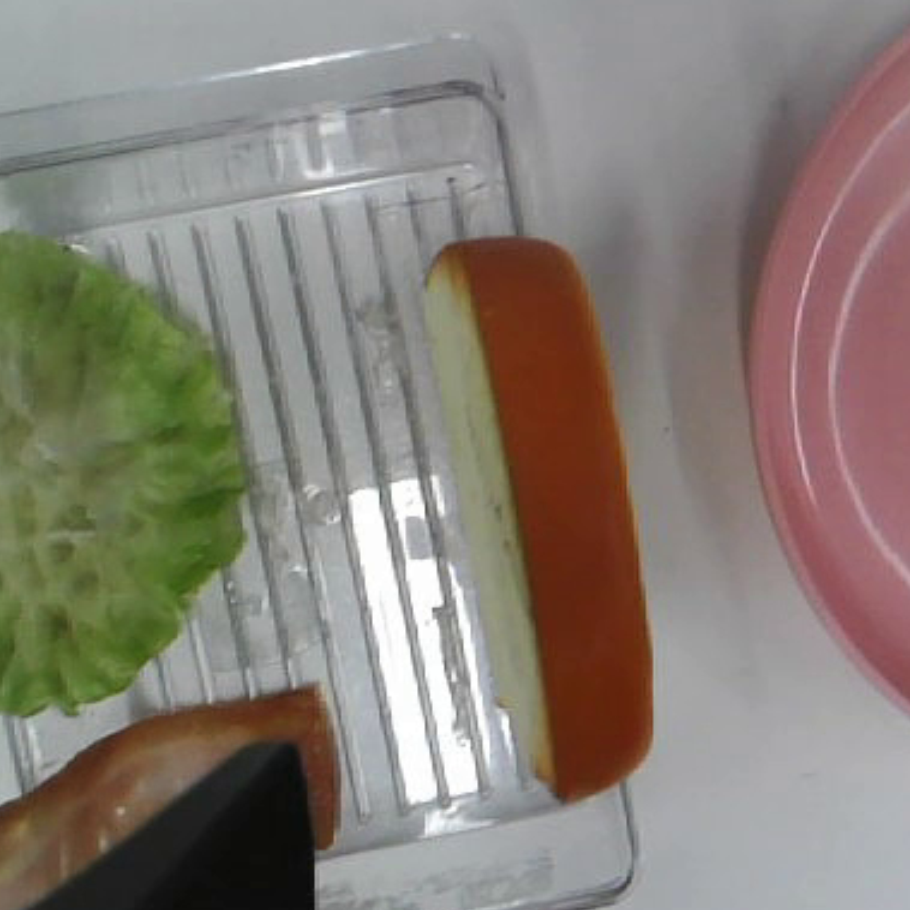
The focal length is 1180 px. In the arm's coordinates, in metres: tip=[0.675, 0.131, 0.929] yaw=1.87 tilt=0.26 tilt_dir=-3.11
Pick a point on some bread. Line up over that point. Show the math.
Bread: at (551, 512)
Going straight down, the gripper lands at: (590, 664)
Error right in the picture ~ -0.006 m
Error up in the picture ~ 0.024 m
Picture right, in the arm's axes = (cos(yaw), sin(yaw)) = (cos(1.87), sin(1.87)) = (-0.295, 0.956)
Picture up, in the arm's axes = (-sin(yaw), cos(yaw)) = (-0.956, -0.295)
Move = error right * picture right + error up * picture up = -0.006 * (-0.295, 0.956) + 0.024 * (-0.956, -0.295) = (-0.021, -0.013) m
Target = tip + move = (0.675, 0.131) + (-0.021, -0.013) = (0.654, 0.118) m
Length of the move = sqrt((-0.021)**2 + (-0.013)**2) = 0.025 m
Lined up before the move (within 0.02 m)? 0.025 >= 0.02, so no
